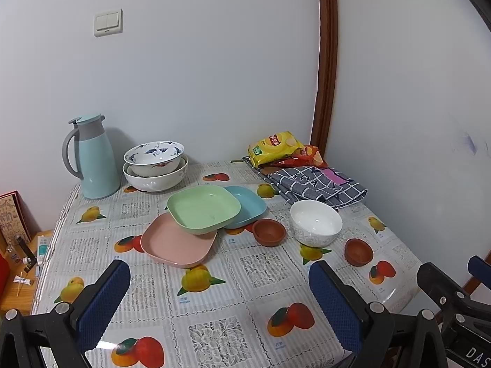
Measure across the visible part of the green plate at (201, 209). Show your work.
True size ≈ 13.8 cm
Edges: (174, 218), (234, 197)
Size in the image = √((234 - 174)² + (218 - 197)²) = 64 px
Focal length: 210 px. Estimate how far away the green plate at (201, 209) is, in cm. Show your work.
Distance = focal length × true size / size in the image = 210 × 13.8 / 64 = 45.3 cm
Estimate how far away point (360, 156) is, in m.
0.67
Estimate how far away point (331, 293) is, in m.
0.08
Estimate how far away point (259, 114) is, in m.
0.74
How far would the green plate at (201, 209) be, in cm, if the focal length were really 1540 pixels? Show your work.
Distance = focal length × true size / size in the image = 1540 × 13.8 / 64 = 332.1 cm
